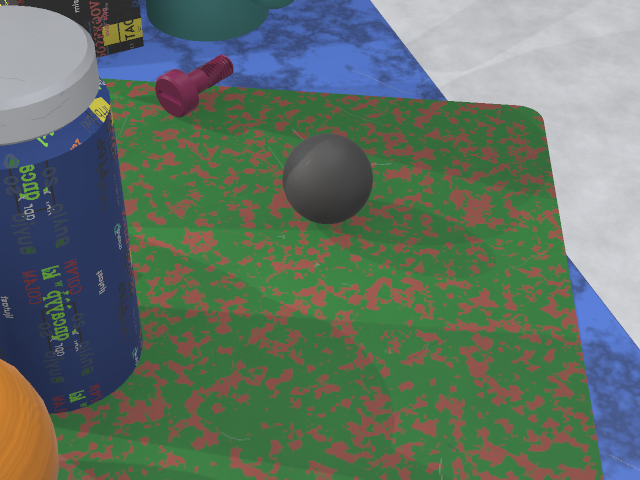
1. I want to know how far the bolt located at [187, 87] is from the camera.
approx. 48.7 cm
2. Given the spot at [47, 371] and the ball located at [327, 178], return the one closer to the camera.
the spot at [47, 371]
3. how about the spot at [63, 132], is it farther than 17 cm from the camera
yes
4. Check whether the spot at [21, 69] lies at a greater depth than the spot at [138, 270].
no
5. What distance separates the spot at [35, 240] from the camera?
approx. 29.9 cm
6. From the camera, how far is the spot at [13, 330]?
approx. 32.4 cm
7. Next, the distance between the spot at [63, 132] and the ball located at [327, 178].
approx. 15.0 cm
